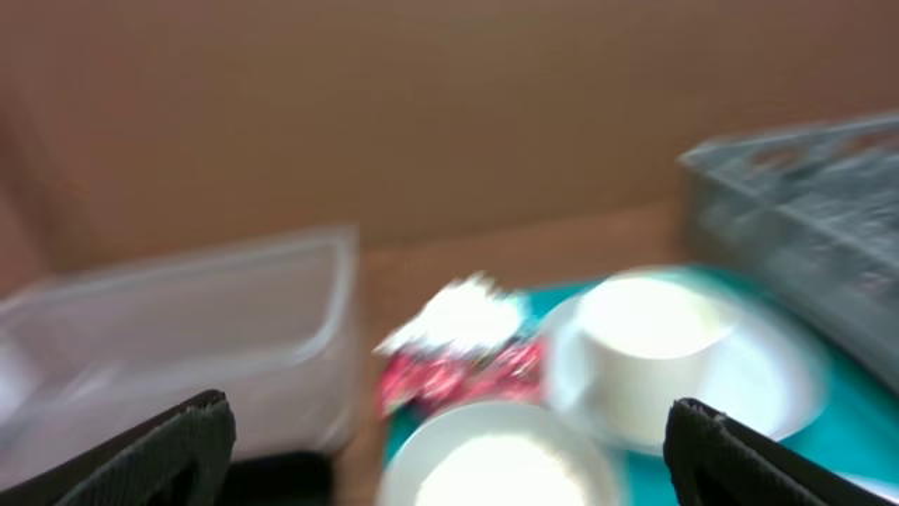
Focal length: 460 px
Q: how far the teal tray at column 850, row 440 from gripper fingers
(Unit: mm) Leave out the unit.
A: 299
